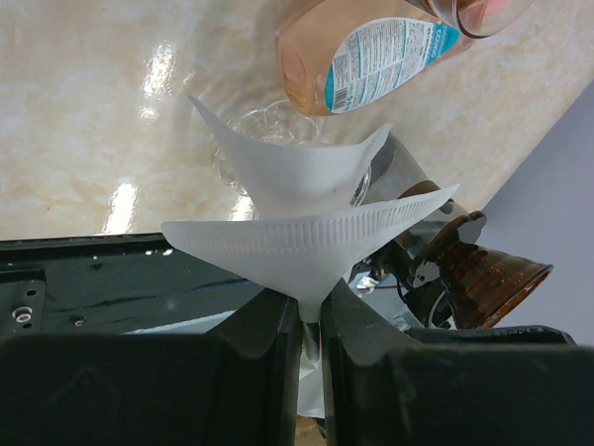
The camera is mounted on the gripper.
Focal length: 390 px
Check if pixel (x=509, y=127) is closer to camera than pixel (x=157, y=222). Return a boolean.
false
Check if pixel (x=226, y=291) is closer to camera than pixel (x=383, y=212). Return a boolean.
false
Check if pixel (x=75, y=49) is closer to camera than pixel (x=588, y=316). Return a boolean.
true
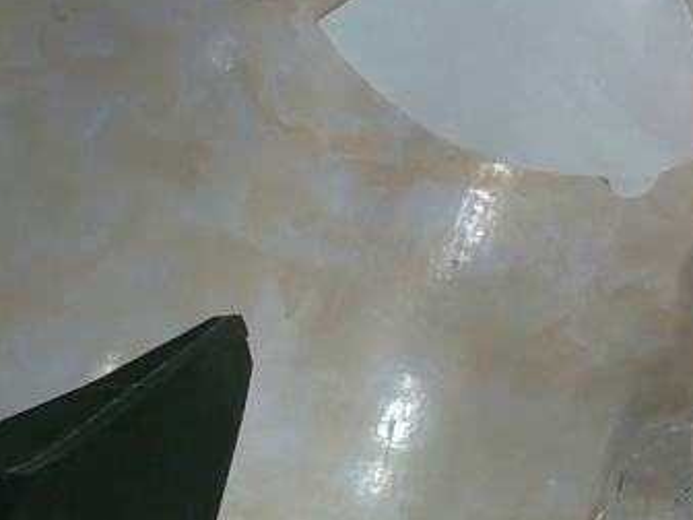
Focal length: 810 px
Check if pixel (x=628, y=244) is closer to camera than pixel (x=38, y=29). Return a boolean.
false
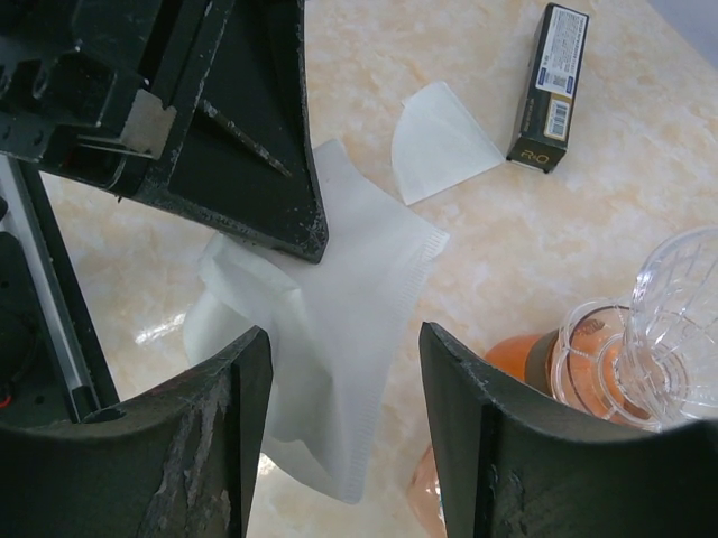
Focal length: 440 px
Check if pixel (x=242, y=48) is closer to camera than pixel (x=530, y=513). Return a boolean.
false
